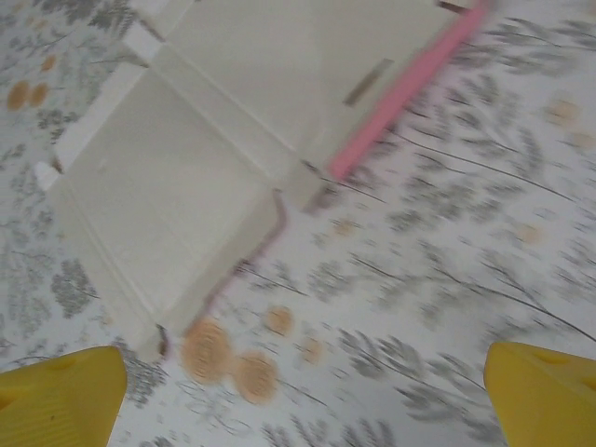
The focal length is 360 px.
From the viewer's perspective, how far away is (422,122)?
218 mm

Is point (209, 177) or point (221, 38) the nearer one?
point (209, 177)

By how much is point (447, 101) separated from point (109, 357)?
0.697ft

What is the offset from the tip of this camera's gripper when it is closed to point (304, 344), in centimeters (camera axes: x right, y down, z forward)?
(0.1, 3.6, 12.2)

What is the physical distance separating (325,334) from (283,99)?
16.5 centimetres

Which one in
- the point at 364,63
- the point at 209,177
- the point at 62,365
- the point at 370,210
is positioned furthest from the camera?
the point at 209,177

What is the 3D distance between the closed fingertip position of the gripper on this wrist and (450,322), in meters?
0.123

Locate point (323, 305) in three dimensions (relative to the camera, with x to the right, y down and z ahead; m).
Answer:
(0.014, 0.049, 0.216)

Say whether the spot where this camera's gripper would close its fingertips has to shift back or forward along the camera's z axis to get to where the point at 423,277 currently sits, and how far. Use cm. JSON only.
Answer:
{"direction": "forward", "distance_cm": 10.5}

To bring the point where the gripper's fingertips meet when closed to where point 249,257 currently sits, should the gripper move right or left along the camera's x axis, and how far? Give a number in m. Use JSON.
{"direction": "left", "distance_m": 0.036}

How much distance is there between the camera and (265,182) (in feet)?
0.826

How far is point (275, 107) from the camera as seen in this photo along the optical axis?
263 mm

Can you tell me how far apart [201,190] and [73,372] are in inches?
8.19

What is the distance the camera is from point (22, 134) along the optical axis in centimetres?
39.0

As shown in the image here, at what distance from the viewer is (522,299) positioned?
0.178 m

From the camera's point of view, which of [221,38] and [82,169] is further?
[82,169]

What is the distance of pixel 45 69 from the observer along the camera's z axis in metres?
0.402

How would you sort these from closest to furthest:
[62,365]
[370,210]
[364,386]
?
[62,365] → [364,386] → [370,210]

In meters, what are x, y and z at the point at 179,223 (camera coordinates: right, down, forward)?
(-0.092, 0.000, 0.274)

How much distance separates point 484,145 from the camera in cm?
20.1

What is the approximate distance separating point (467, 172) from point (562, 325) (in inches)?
3.48

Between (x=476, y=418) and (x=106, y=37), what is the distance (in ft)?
1.465

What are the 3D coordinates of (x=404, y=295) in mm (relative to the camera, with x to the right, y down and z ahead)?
(57, 40, 200)

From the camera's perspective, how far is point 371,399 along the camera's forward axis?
194 mm

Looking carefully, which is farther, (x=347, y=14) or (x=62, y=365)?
(x=347, y=14)

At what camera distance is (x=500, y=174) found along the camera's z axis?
7.65 inches

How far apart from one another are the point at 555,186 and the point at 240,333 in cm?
19.7
